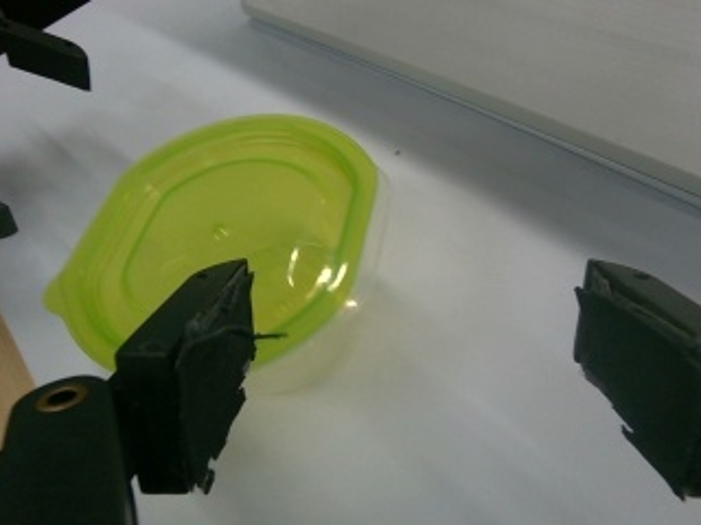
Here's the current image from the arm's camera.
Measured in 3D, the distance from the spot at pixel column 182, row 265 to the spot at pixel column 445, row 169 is 130 mm.
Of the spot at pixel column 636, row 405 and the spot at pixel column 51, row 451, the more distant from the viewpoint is the spot at pixel column 636, row 405.
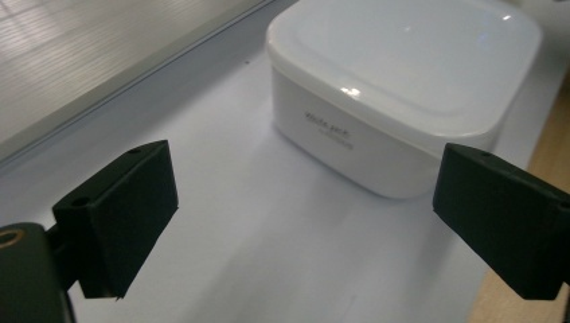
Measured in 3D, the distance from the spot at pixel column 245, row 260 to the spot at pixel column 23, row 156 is 145 mm.
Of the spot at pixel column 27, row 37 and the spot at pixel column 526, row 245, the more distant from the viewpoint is the spot at pixel column 27, row 37.
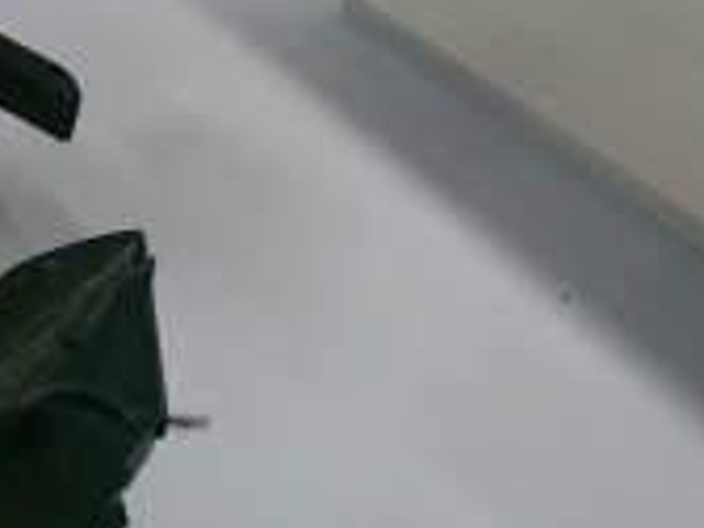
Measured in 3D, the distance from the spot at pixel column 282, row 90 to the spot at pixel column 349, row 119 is 37 mm.
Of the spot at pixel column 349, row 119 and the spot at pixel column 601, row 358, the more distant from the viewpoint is the spot at pixel column 349, row 119.
